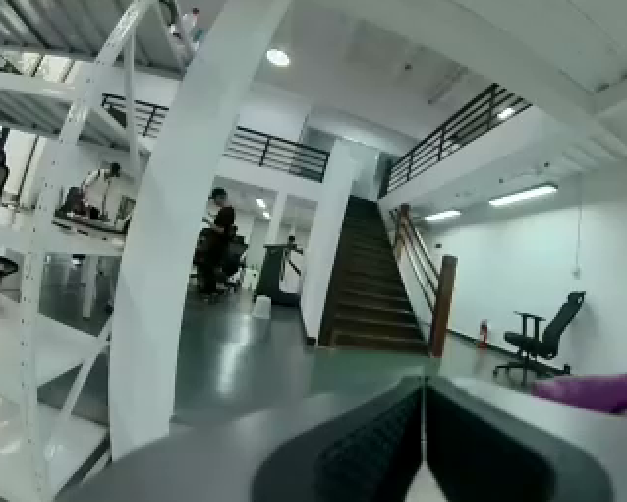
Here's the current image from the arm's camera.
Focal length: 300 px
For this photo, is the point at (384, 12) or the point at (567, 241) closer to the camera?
the point at (384, 12)

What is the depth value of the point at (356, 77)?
approximately 21.1 ft

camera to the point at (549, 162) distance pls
approximately 8.4 ft

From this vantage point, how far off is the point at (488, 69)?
approximately 4.8 ft

